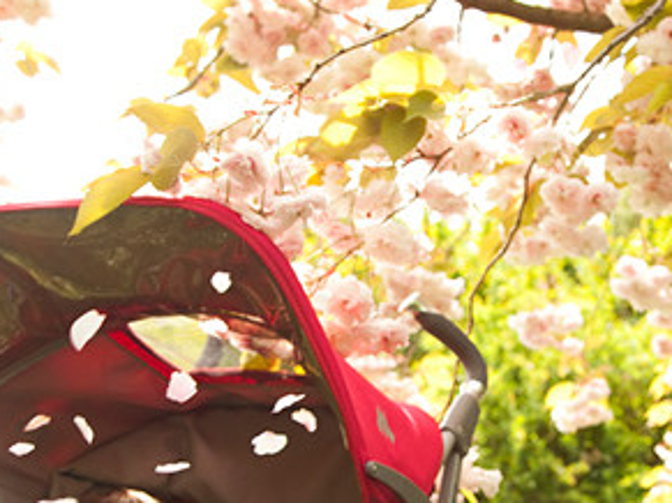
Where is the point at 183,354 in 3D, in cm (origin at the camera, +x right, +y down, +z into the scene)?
(-31, 21, 260)

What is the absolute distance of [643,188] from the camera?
101 inches

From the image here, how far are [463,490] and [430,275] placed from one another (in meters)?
0.48

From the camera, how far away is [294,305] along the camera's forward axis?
2.01 meters

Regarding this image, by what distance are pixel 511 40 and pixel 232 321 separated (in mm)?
1389

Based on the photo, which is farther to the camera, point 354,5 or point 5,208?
point 354,5

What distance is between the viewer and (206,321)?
2.59 metres

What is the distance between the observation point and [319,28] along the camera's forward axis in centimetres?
267

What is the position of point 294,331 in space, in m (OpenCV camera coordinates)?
(-0.07, 0.14, 2.20)

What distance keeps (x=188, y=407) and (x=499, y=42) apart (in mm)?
1461

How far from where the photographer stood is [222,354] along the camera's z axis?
8.54 ft

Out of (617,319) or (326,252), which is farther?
(617,319)

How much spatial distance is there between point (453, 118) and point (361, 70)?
0.74 ft

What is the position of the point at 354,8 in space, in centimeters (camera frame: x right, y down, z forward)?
(5, -56, 296)

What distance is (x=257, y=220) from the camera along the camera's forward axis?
7.33 ft

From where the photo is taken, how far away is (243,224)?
203 centimetres

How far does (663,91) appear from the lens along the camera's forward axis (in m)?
2.12

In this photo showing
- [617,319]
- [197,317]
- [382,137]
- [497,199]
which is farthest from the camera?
[617,319]

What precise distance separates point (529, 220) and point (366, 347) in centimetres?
45

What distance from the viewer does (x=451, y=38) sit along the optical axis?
311cm

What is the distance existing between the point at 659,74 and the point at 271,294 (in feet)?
2.50

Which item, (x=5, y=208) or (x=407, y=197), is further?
(x=407, y=197)

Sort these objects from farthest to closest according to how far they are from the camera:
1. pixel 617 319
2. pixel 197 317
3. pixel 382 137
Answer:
pixel 617 319 > pixel 197 317 > pixel 382 137
